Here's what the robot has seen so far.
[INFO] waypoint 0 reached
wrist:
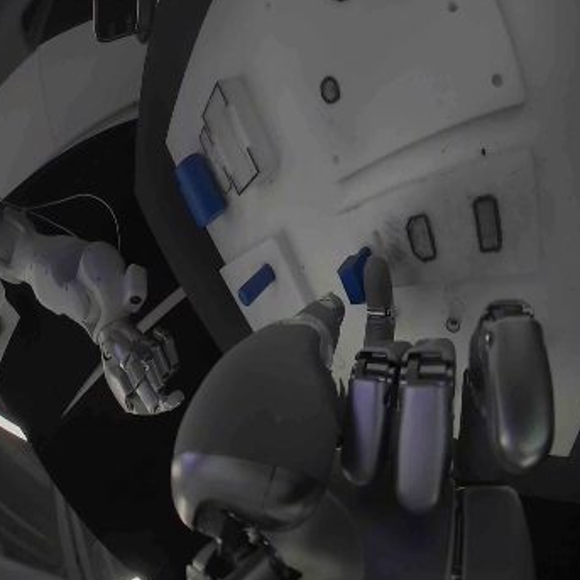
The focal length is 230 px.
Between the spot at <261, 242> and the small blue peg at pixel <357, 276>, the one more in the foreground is the small blue peg at pixel <357, 276>.
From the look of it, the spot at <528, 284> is 0.079 m from the camera.
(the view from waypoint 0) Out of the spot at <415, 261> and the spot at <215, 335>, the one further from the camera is the spot at <215, 335>.
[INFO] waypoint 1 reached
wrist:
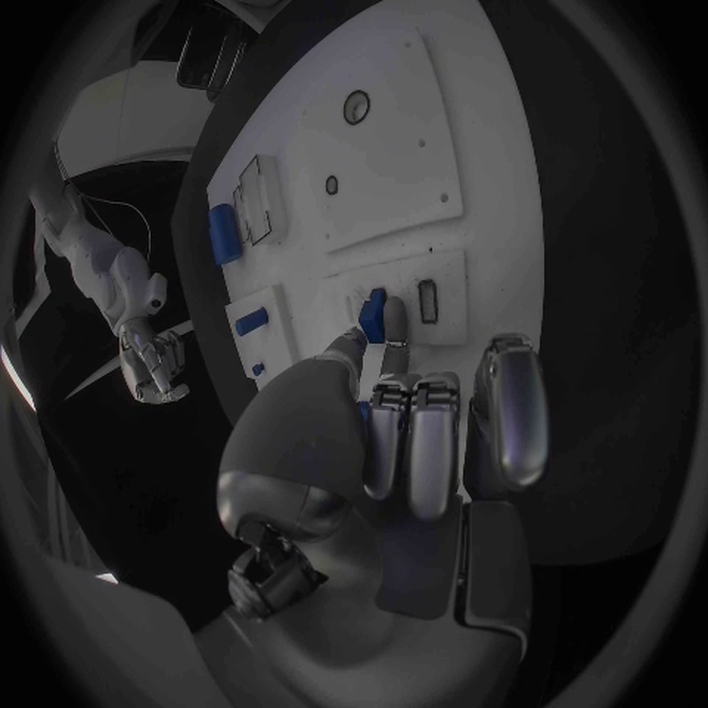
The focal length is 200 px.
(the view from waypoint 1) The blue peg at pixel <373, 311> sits 0.129 m from the camera.
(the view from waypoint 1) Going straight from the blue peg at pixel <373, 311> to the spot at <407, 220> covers 0.053 m.
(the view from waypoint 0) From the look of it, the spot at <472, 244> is 0.091 m from the camera.
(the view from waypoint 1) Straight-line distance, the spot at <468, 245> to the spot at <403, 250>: 0.044 m.
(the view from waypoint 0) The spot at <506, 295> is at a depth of 0.090 m.
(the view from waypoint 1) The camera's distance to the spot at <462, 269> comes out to 0.108 m.
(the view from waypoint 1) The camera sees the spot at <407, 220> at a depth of 0.115 m.
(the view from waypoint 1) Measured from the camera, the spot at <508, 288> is 0.102 m away.
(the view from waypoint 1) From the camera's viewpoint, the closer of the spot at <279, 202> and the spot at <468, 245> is the spot at <468, 245>.
